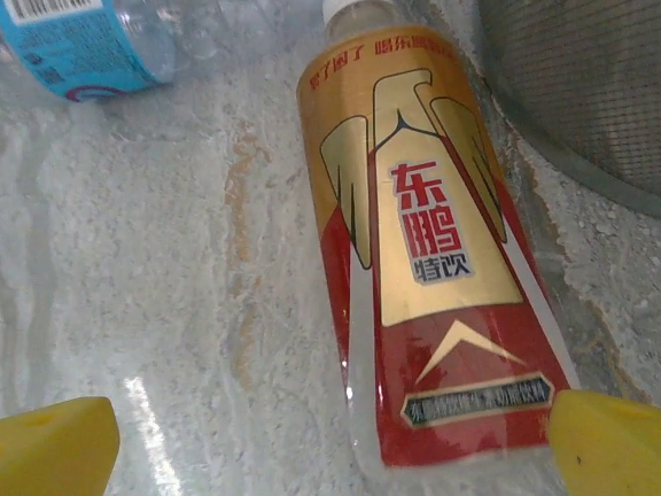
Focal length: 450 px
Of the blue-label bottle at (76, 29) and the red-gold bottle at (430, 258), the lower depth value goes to the red-gold bottle.
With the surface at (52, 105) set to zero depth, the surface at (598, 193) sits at -4.6 centimeters.
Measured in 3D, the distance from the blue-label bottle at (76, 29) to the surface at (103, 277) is 10.5 centimeters.
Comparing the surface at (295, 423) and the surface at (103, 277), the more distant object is the surface at (103, 277).
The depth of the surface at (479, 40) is 21.0 centimeters.
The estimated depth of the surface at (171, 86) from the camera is 22.9 centimeters.
